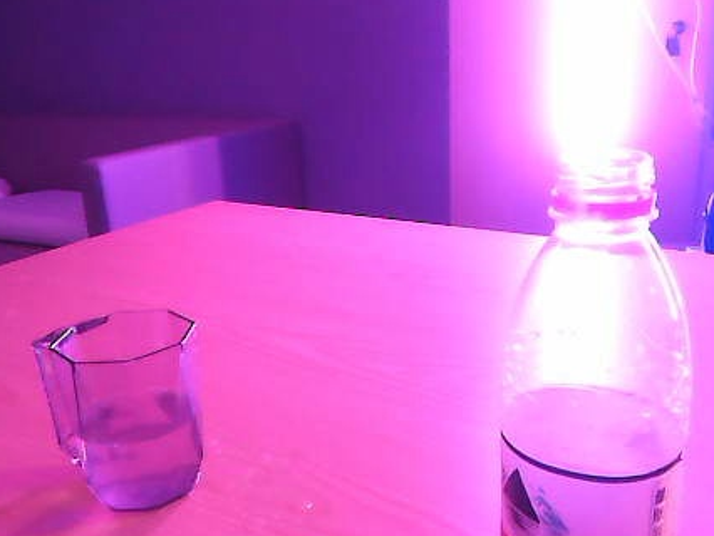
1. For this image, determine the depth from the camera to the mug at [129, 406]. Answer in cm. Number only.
42.4
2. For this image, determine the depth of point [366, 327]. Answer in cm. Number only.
71.4
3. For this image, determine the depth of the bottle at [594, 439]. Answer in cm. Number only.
24.8
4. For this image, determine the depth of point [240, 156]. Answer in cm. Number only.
232.5
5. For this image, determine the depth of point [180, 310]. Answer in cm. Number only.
78.3
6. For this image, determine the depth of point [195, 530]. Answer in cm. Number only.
43.3
